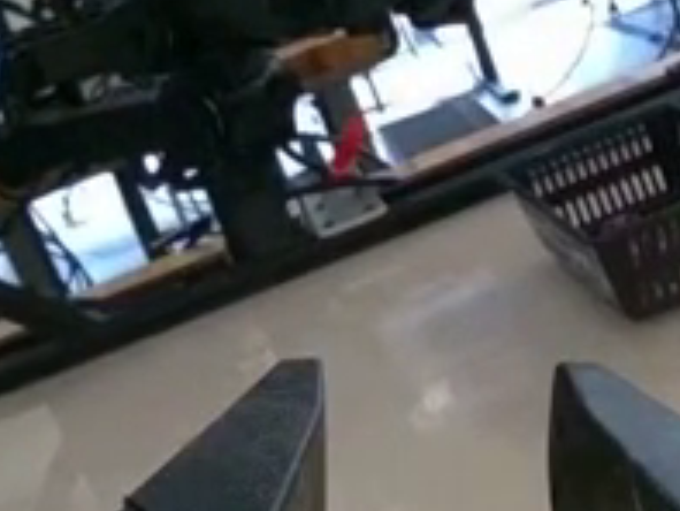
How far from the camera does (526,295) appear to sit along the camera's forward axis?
2.075 ft

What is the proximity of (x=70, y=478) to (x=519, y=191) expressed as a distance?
0.991 ft

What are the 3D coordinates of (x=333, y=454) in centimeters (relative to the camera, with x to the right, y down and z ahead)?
(-0.3, 9.4, 53.5)

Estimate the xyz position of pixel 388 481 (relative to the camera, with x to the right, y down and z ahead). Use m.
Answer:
(0.021, 0.097, 0.485)

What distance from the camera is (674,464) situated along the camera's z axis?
82 millimetres

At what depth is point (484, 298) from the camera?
653mm

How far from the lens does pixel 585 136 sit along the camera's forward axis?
2.251 ft

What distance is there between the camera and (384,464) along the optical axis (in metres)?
0.502

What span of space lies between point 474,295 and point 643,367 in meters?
0.168

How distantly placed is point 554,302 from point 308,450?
540mm

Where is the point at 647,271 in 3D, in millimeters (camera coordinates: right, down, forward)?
(149, 7, 541)

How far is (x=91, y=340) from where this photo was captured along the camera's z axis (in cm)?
82.9

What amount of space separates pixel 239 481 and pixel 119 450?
592mm

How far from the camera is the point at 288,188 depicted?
31.25 inches

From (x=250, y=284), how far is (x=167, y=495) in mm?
743

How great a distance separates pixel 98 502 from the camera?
59.7cm

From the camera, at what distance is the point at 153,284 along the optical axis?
886 mm
